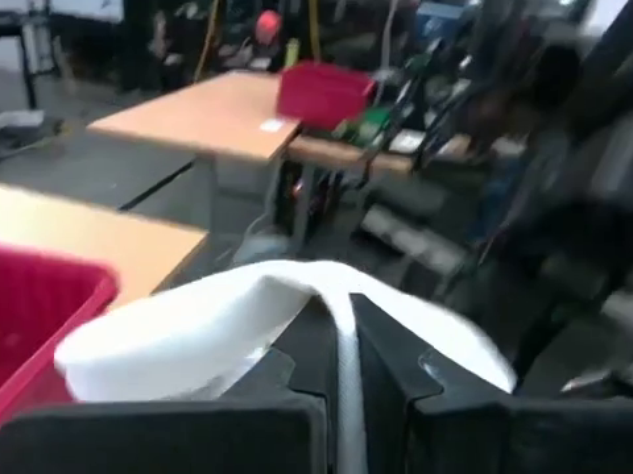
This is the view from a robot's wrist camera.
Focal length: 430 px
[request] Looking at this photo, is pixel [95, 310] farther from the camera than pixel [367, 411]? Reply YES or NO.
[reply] YES
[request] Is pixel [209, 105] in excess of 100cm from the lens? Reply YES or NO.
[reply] YES
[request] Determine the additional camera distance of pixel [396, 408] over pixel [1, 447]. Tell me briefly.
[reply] From the camera, pixel [396, 408] is more distant than pixel [1, 447] by 2.8cm.
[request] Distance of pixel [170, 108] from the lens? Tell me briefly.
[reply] From where the picture was taken, pixel [170, 108] is about 208.3cm away.
